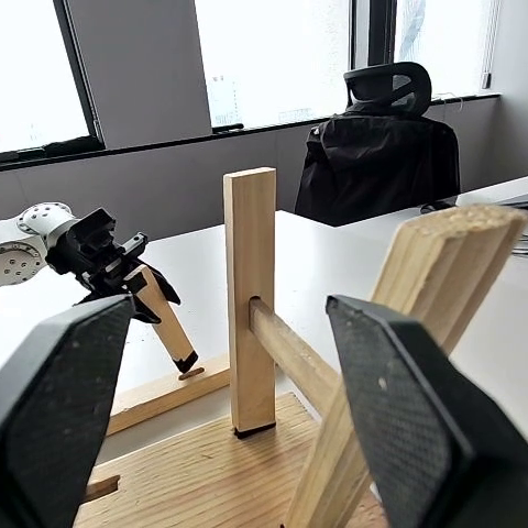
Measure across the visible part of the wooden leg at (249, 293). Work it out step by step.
True span ≈ 21.5 cm
Endpoints: (249, 171), (249, 432)
Span in pixels = 432 - 171 = 261 px
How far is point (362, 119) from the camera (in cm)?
93.4
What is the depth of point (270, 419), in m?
0.292
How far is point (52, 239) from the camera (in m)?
0.350
